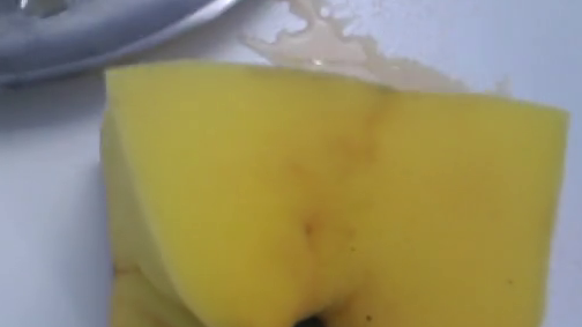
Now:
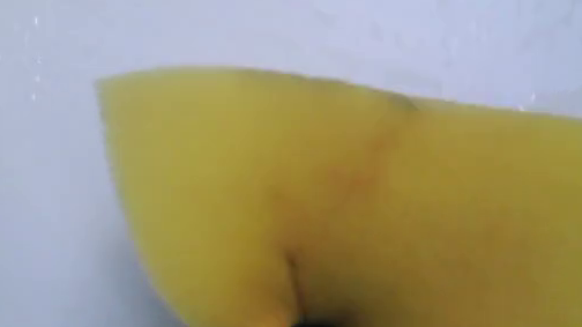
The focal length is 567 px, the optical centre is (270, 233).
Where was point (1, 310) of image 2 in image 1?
out of view
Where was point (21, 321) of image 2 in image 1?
out of view
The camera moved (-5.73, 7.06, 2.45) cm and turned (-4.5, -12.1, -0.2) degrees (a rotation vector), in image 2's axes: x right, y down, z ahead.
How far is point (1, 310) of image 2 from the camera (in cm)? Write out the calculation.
In image 1: out of view, so can't triangulate
Depth ≈ 15.7 cm
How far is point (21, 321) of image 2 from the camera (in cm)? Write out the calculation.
In image 1: out of view, so can't triangulate
Depth ≈ 15.7 cm
